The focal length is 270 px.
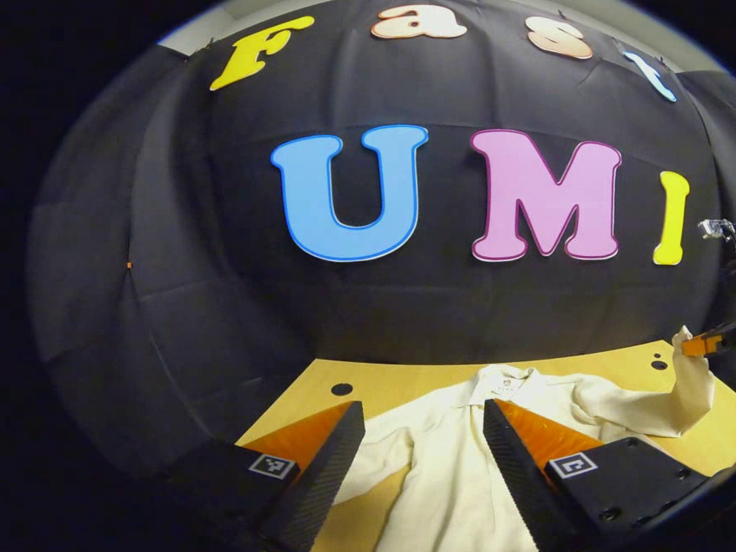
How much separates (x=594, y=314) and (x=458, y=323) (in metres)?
0.35

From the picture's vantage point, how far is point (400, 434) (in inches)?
16.04

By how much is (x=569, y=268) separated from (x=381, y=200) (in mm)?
432

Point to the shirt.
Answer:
[458, 484]

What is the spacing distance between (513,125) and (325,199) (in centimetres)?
41.8

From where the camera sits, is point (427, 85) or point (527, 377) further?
point (527, 377)

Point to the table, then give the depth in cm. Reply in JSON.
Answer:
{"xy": [391, 385], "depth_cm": 59.3}

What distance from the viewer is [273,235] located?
604 millimetres

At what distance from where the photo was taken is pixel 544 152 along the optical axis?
38.6 centimetres

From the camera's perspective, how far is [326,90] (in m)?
0.46

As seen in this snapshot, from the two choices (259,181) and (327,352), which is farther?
(327,352)

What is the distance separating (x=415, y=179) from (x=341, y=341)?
492 mm

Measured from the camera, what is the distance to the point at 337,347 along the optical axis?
715 millimetres

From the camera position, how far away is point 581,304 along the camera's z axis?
1.531 ft

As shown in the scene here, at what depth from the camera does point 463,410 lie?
0.43 metres

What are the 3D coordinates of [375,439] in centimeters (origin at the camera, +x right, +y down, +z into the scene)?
(-0.5, 34.2, 41.1)

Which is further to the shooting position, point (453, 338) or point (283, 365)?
point (283, 365)

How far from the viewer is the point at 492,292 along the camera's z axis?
52.0cm

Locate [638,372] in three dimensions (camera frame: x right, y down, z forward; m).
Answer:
(0.638, 0.276, 0.350)
